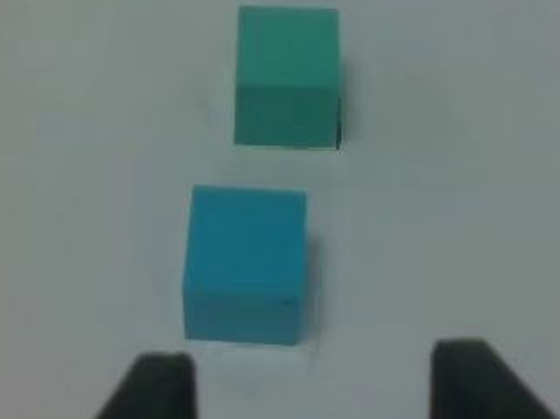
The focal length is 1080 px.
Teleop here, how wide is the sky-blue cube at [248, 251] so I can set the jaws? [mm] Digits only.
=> 41
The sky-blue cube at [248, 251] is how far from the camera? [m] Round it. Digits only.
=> 0.37
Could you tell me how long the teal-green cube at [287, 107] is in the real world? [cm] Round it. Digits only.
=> 6
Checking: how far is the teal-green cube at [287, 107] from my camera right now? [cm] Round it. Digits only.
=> 42
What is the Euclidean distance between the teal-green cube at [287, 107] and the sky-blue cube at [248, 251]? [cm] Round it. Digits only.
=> 8
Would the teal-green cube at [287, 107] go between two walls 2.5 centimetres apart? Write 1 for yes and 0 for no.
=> 0
